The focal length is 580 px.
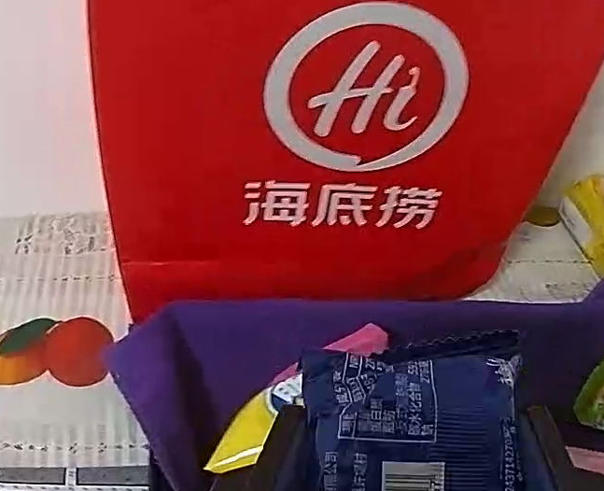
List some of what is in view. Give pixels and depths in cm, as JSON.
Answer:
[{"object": "dark blue snack packet", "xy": [414, 459], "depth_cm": 10.1}, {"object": "purple fabric bin", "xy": [200, 366], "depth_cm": 28.2}, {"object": "tall red paper bag", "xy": [349, 49], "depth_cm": 21.5}]

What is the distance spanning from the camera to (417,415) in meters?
0.105

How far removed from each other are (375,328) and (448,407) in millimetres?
164

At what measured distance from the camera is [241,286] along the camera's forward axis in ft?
1.006

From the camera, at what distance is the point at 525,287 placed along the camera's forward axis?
38.3 centimetres

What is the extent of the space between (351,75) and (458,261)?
14.4 cm

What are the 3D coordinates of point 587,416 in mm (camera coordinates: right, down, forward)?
(157, 96, 282)

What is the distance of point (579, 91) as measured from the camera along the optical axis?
0.243 metres

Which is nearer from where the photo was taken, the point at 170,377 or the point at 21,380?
the point at 170,377

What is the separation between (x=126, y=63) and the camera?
209 mm

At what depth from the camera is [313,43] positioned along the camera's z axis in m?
0.212

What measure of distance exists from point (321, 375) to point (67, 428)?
0.208 m

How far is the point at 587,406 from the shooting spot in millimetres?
285

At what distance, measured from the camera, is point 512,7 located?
0.679 ft

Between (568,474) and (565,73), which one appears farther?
(565,73)

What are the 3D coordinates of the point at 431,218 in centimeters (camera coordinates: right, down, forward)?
(6.6, -1.4, 29.0)

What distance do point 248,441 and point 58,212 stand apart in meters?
0.246

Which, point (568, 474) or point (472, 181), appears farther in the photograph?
point (472, 181)
